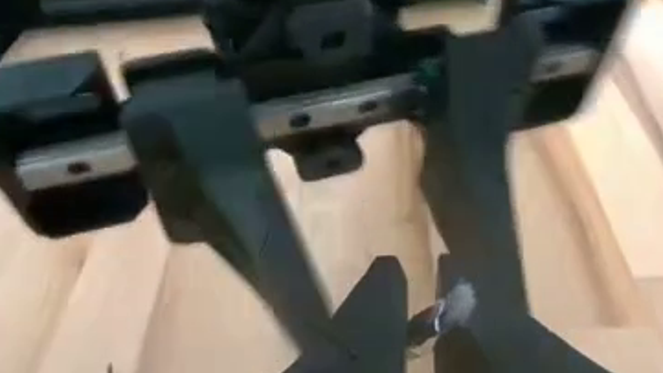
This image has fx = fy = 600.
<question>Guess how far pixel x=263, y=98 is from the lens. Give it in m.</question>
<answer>Roughly 0.166 metres.</answer>
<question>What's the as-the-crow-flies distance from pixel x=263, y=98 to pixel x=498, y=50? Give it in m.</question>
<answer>approx 0.065 metres</answer>
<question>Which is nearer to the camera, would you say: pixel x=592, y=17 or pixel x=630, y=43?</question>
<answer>It looks like pixel x=592, y=17 is nearer.</answer>
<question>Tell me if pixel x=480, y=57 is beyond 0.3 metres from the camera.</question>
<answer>No.</answer>
